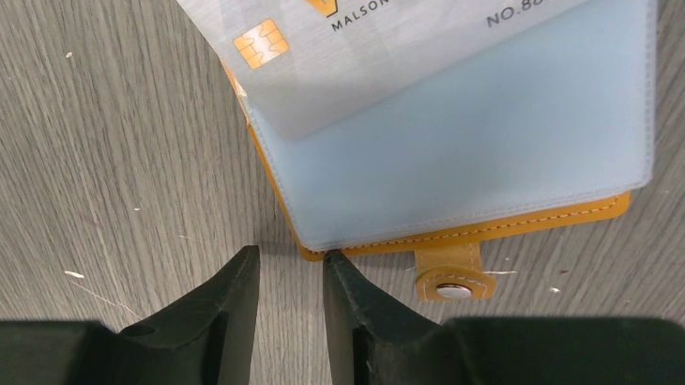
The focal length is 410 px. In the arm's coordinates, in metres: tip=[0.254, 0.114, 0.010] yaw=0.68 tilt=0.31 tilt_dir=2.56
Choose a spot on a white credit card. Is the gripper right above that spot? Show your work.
White credit card: at (325, 40)
Going straight down, the gripper lands at: (289, 248)
Offset right in the picture ≈ 0.010 m
Offset up in the picture ≈ 0.076 m
Picture right, in the arm's axes = (cos(yaw), sin(yaw)) = (cos(0.68), sin(0.68)) = (0.778, 0.629)
Picture up, in the arm's axes = (-sin(yaw), cos(yaw)) = (-0.629, 0.778)
Move = offset right · picture right + offset up · picture up = 0.010 · (0.778, 0.629) + 0.076 · (-0.629, 0.778) = (-0.040, 0.065) m
New position = tip + move = (0.254, 0.114) + (-0.040, 0.065) = (0.214, 0.179) m
Distance to move = √((-0.040)² + 0.065²) = 0.076 m
Lined up (within 0.02 m)? 0.076 ≥ 0.02, so no
